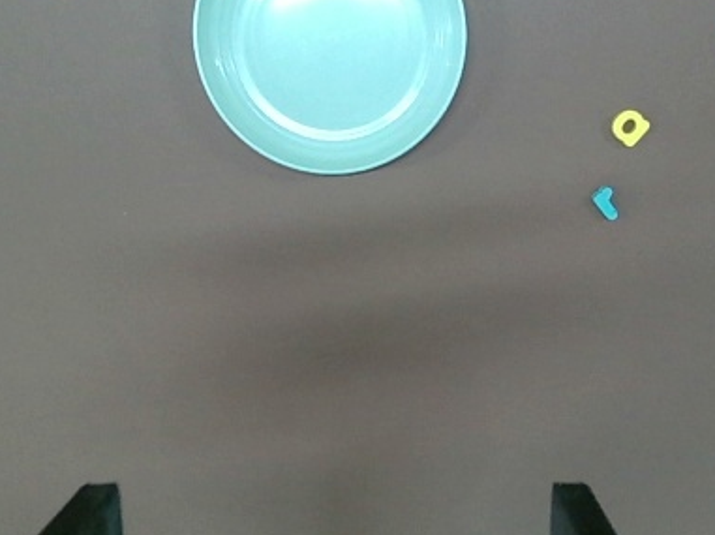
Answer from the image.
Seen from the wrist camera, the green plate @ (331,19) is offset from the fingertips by 30 mm left.
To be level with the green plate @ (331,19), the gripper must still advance 390 mm.
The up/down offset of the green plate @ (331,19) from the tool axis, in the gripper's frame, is 180 mm up.
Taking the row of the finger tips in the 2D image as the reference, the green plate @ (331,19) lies above it.
